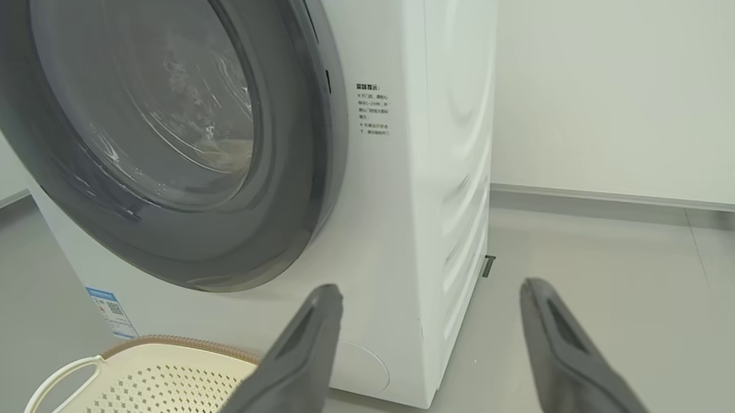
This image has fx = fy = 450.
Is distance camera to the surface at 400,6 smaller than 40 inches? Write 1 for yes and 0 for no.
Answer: 1
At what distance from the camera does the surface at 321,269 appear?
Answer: 554 millimeters
